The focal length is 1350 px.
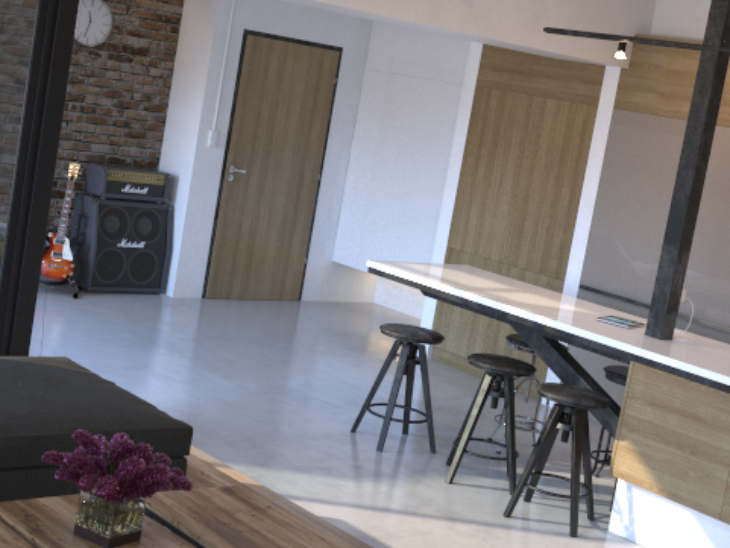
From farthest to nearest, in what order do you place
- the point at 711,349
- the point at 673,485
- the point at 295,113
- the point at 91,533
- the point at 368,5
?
the point at 295,113, the point at 368,5, the point at 711,349, the point at 673,485, the point at 91,533

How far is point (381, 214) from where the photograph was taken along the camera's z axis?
11.0m

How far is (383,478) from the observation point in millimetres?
6639

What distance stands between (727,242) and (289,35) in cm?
419

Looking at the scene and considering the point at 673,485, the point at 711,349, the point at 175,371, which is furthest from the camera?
the point at 175,371

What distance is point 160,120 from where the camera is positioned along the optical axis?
415 inches

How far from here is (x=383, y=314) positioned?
11.3 metres

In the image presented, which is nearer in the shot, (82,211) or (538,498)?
(538,498)

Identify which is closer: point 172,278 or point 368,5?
point 368,5

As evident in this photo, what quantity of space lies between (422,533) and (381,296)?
19.4ft

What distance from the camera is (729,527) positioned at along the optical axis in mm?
5942

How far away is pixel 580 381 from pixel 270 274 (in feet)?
14.8

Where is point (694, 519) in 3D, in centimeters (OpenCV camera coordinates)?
(148, 110, 608)

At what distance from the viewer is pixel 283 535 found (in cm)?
397

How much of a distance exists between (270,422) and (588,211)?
2680 mm

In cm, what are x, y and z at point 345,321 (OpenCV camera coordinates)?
(-16, 37, 1070)

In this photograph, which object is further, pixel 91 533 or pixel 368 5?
pixel 368 5

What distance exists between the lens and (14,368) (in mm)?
5228

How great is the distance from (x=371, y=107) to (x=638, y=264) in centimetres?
344

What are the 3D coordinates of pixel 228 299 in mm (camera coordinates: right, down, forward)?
(-1090, 205, 10748)

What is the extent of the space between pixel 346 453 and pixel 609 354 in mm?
1436

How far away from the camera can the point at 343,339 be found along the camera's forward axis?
32.7ft

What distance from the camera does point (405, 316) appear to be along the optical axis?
11395mm
